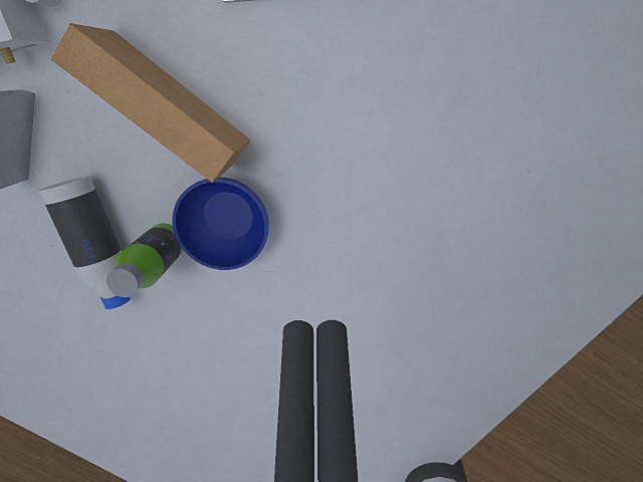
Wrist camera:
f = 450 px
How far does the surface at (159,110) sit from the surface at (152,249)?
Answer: ~14.0 centimetres
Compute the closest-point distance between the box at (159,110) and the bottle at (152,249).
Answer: ~10.1 centimetres
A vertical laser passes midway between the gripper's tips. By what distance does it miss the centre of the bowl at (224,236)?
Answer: ~14.9 centimetres
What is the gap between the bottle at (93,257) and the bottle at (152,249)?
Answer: ~2.2 centimetres
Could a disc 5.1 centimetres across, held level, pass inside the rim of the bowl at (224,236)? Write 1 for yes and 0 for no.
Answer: 1
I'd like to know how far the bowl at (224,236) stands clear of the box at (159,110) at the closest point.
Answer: ~0.5 centimetres
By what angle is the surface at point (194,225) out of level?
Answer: ~47°
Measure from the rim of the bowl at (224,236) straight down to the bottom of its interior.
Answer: ~3.5 centimetres
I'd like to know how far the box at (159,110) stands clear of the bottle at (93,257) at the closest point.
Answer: ~10.2 centimetres
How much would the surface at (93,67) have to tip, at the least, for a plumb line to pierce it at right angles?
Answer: ~0°
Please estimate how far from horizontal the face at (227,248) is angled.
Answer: ~45°
